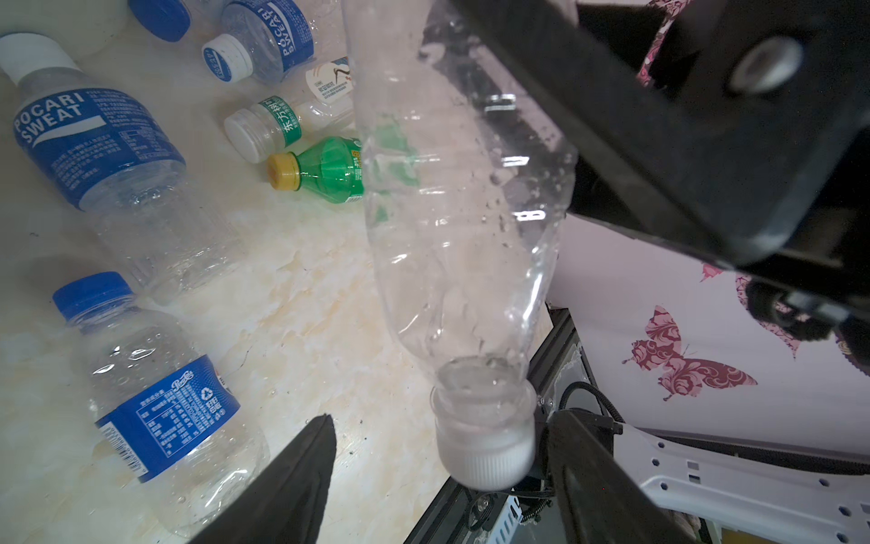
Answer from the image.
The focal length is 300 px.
If this photo were flipped upside down, would the bottle cap at (224, 53) appear above the yellow-capped green bottle at (324, 168)?

No

If two balls were rolled at equal speed straight from the camera, one to the blue-capped bottle at (167, 414) and one to the yellow-capped green bottle at (324, 168), which object would be hit later, the blue-capped bottle at (167, 414) or the yellow-capped green bottle at (324, 168)?

The yellow-capped green bottle

From the camera's view, the space between the yellow-capped green bottle at (324, 168) and the blue-capped bottle at (167, 414) lies on which side of the yellow-capped green bottle at (324, 168), right or left?

Left

If the left and right halves of the photo were swapped, would the white-capped bottle at (264, 127) end up in the left half?

No

If the robot must leave behind whichever item appears nearer the top of the photo, which of the blue-capped bottle at (167, 414) or the bottle cap at (224, 53) does it take?

The blue-capped bottle

A tight bounding box around the yellow-capped green bottle at (324, 168) must grow to also include the blue-capped bottle at (167, 414). Which side edge has to be pushed outward, the left or right one?

Left

